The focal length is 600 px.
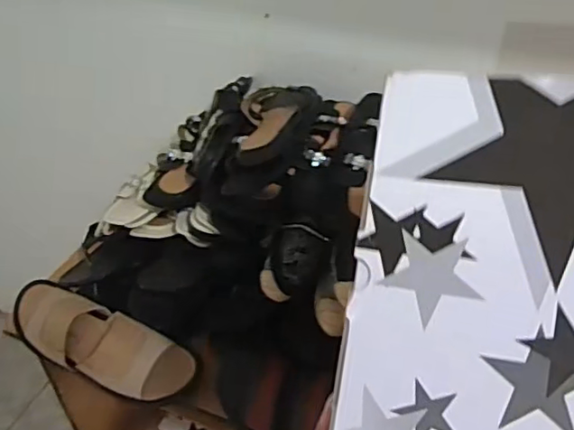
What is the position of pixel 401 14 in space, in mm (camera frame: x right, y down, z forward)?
(157, -275, 823)

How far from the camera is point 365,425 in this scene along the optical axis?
297 millimetres

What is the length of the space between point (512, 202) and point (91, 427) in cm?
103.7

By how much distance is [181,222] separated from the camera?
36.44 inches

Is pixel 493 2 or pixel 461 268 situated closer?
pixel 461 268

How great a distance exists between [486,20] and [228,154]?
1.264ft

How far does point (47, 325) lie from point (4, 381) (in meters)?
0.845

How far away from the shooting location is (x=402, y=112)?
369mm

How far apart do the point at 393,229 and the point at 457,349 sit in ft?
0.243

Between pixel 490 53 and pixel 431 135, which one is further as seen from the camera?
pixel 490 53

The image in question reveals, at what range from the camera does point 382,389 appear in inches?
11.94

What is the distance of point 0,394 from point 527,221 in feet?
5.226

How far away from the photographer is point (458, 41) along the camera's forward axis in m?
0.813

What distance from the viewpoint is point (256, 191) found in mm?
753

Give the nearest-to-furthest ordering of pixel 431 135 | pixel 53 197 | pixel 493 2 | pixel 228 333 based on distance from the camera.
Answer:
pixel 431 135 < pixel 493 2 < pixel 228 333 < pixel 53 197

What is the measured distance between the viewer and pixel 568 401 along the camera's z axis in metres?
0.288

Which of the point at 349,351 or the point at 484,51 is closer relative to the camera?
the point at 349,351

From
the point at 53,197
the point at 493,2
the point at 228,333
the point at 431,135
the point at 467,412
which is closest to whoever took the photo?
the point at 467,412

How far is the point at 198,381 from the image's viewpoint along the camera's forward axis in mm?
872

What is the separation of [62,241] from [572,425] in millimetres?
1612

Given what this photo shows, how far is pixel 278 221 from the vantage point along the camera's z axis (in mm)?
855

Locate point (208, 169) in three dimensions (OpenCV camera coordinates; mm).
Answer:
(-104, -61, 798)

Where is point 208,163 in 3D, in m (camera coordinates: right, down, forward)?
(-0.105, -0.068, 0.797)
